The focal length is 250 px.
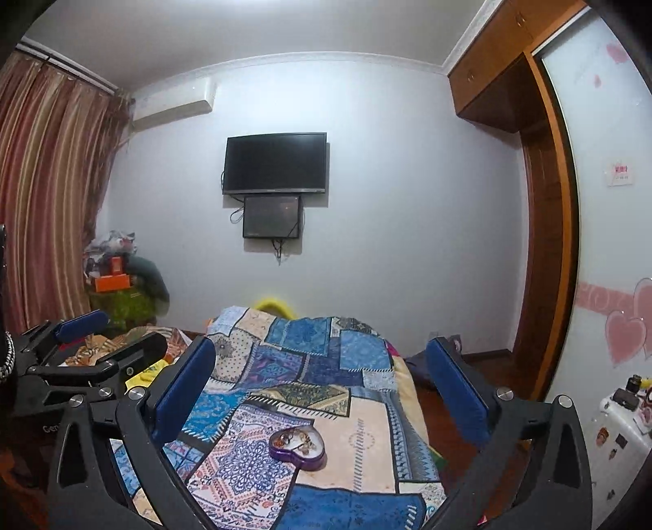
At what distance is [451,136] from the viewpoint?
5.182 feet

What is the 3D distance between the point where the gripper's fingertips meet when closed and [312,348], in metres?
0.886

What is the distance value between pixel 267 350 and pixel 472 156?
1.986 meters

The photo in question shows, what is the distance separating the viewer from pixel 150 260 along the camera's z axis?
1.802m

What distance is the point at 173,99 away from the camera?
4.935 feet

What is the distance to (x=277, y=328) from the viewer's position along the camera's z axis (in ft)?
3.441

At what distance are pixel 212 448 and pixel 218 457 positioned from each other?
2.3cm

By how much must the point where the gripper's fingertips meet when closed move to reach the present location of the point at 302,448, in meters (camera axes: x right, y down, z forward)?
(-0.027, 0.281, 0.237)

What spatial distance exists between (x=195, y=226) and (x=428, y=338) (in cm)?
200.1

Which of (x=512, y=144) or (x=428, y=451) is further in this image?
(x=512, y=144)

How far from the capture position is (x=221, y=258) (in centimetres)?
177.4

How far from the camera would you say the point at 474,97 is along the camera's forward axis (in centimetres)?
121.6

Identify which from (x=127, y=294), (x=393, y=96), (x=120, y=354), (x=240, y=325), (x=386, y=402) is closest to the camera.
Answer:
(x=120, y=354)

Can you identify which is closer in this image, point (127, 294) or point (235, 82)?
point (127, 294)

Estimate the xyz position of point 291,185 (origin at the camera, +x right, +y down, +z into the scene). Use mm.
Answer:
(-175, -561, 1616)

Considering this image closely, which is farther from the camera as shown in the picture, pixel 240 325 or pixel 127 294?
pixel 127 294

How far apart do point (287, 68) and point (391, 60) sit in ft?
2.907

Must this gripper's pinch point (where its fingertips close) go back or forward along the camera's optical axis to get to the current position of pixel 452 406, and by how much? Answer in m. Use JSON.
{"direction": "back", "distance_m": 0.040}

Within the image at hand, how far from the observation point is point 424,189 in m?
1.644

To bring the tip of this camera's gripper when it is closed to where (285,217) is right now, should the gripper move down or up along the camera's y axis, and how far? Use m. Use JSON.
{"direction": "up", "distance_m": 0.380}

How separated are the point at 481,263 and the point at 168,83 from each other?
328.0 cm

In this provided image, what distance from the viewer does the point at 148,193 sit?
68.90 inches

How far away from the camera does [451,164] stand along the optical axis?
5.274 ft

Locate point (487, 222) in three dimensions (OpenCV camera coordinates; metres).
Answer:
(1.345, -0.374, 1.642)

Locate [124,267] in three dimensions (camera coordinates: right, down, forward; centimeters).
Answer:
(-138.1, -1.7, 142.2)

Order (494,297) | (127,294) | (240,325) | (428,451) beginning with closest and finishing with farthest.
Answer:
(428,451)
(240,325)
(127,294)
(494,297)

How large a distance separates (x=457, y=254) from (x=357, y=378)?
1.368 metres
